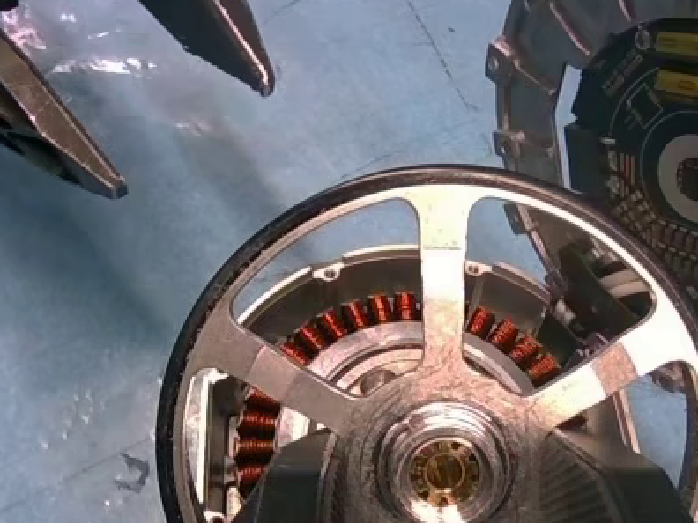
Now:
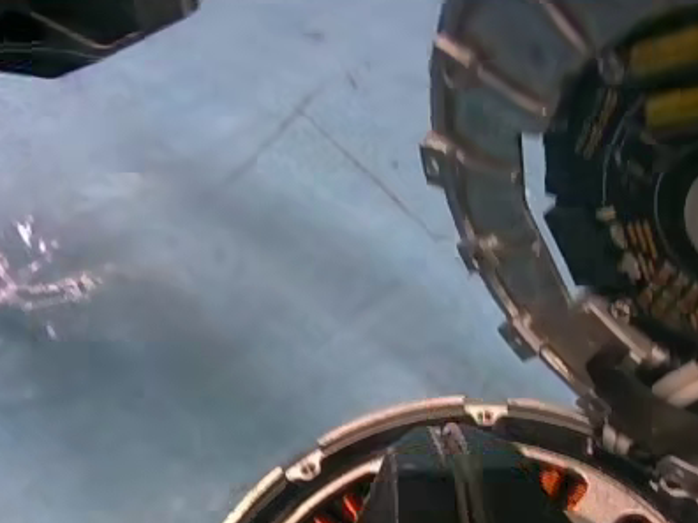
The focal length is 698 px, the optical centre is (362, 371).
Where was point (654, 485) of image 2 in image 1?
[581, 352]
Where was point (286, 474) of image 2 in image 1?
[313, 273]
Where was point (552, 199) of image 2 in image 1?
[574, 118]
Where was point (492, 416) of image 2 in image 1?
[479, 270]
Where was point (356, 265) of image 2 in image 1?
[396, 114]
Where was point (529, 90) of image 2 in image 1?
[582, 33]
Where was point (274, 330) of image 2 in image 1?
[313, 153]
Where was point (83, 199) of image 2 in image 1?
out of view
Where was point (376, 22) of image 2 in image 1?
out of view
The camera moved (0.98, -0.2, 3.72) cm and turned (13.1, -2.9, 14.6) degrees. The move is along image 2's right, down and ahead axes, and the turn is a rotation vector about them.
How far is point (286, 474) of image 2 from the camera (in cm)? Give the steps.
In image 1: (313, 273)
Lens distortion: small
Without the rotation = (313, 273) rotated by (-13.1, 2.9, -14.6) degrees = (346, 443)
Shift in x = 346 - 286 = 60 px
Pixels from centre = 346 - 362 = -16 px
Depth = (focal length * move right - pixels from centre * move ahead) / shift = (698 * 0.98 - (-16) * 3.72) / 60 = (684.04 - (-59.52)) / 60 = 743.56 / 60 = 12.4 cm
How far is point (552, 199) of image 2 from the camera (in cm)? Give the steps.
In image 1: (574, 118)
Lens distortion: small
Without the rotation = (574, 118) rotated by (-13.1, 2.9, -14.6) degrees = (550, 237)
Shift in y = 237 - 199 = 38 px
Pixels from centre = 237 - 371 = -134 px
Depth = (focal length * move down - pixels from centre * move ahead) / shift = (698 * (-0.2) - (-134) * 3.72) / 38 = (-139.6 - (-498.48)) / 38 = 358.88 / 38 = 9.4 cm
